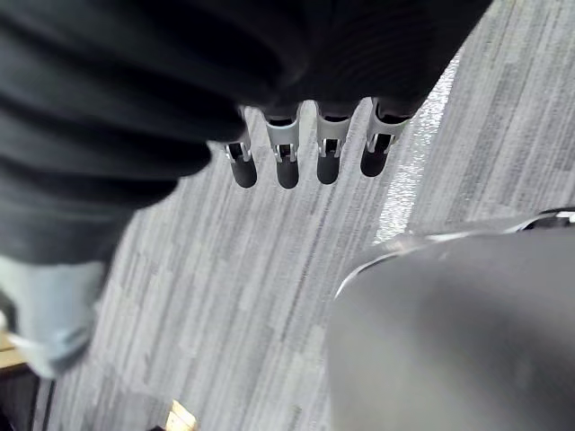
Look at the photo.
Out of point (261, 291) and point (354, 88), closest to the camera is point (354, 88).
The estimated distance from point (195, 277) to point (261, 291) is 238 mm.
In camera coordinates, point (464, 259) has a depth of 175 mm.
